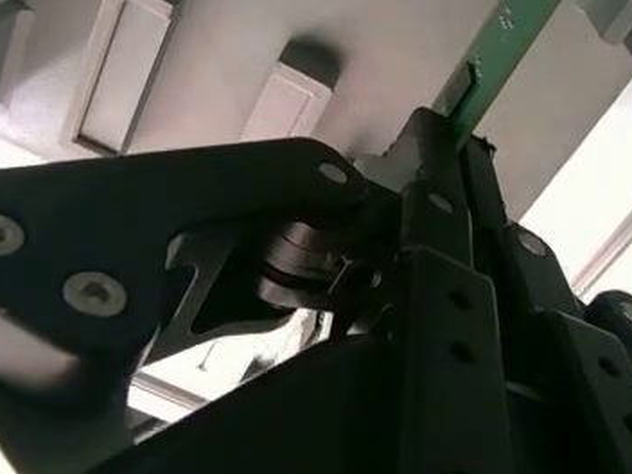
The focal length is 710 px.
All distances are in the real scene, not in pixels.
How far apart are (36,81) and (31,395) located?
6.61 inches

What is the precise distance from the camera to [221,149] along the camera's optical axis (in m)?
0.11

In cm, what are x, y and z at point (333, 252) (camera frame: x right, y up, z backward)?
(0.3, -0.2, -11.4)

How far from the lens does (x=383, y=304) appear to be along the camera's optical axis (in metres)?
0.10

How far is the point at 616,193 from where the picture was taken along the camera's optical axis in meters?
0.22

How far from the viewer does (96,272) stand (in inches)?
3.15

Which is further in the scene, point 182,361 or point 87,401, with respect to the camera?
point 182,361

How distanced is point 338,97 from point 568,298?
11.1 cm

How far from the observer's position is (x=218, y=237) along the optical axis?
100 mm

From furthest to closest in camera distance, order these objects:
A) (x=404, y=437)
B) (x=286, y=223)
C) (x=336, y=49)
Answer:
(x=336, y=49) > (x=286, y=223) > (x=404, y=437)

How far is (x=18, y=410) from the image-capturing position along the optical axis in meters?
0.07

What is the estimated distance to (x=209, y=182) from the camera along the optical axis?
0.10m

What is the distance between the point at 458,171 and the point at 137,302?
7.7 cm

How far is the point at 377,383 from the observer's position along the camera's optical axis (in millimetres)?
83

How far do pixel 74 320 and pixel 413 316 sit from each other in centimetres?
3.8

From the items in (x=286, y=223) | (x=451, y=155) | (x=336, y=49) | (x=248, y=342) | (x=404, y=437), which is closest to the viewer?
(x=404, y=437)

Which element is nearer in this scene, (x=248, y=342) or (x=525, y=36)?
(x=525, y=36)

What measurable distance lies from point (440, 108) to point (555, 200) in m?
0.08

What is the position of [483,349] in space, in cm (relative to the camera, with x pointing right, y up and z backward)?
(2.1, -1.4, -8.6)

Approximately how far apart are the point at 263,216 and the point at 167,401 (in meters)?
0.22

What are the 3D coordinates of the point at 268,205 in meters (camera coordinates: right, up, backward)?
(-0.007, 0.005, -0.103)

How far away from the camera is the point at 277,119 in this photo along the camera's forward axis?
0.668ft

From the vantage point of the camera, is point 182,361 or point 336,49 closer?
point 336,49
